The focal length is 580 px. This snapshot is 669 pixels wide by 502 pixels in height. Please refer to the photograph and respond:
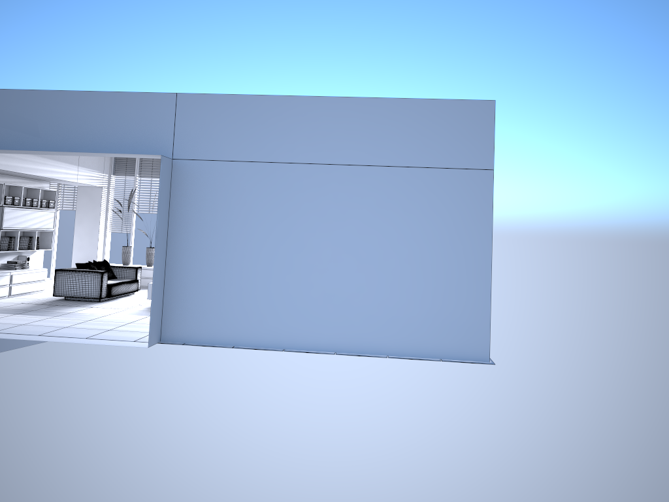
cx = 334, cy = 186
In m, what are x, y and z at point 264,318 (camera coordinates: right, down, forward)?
(-0.84, 1.57, 6.87)

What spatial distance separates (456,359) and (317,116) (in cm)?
330

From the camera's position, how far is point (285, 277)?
688 cm

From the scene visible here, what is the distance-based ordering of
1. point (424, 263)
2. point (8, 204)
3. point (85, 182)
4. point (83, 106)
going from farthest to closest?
point (85, 182), point (8, 204), point (83, 106), point (424, 263)

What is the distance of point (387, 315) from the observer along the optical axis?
6.74 meters

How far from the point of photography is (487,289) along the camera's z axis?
6.67 m

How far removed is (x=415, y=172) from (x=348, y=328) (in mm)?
2008

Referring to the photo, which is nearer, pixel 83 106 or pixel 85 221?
pixel 83 106

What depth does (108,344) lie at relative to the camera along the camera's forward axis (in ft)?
22.0

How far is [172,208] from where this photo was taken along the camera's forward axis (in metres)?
7.07

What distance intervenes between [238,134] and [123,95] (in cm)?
158

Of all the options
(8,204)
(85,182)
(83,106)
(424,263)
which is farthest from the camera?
(85,182)

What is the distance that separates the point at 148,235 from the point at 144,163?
39.9ft

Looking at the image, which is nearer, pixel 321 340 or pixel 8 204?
pixel 321 340

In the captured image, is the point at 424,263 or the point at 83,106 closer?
the point at 424,263

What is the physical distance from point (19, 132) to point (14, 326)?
99.5 inches

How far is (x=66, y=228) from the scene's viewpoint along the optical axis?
20.3 m

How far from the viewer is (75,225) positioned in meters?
13.3

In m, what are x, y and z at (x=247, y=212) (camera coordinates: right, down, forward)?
(-1.06, 0.31, 6.99)

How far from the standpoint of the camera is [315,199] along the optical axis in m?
6.93

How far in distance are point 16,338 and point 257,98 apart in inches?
159

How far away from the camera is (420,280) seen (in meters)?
6.74

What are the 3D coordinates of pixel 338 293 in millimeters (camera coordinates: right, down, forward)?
(50, 1264, 6814)
